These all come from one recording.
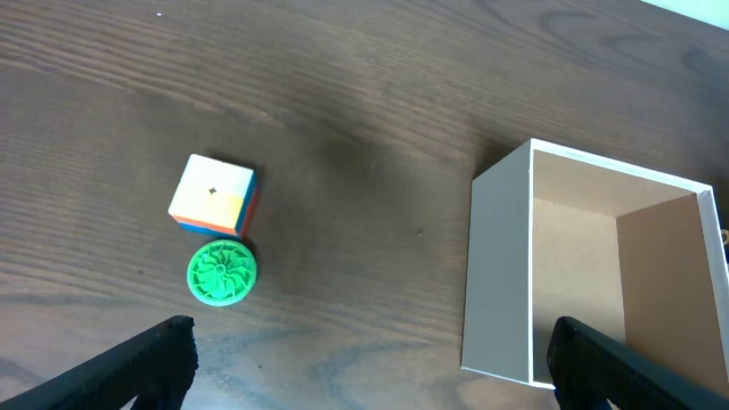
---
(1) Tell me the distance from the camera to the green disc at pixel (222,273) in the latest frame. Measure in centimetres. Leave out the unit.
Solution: 28.7
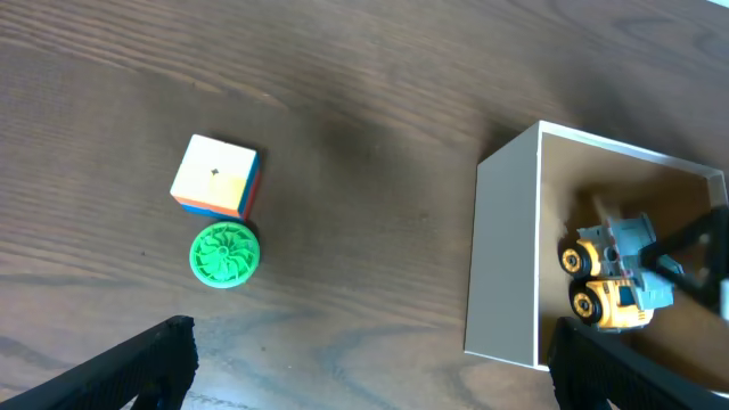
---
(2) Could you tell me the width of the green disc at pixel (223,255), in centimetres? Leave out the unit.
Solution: 5.2
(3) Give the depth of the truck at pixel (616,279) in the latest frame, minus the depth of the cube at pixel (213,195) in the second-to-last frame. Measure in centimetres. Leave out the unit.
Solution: 4.9
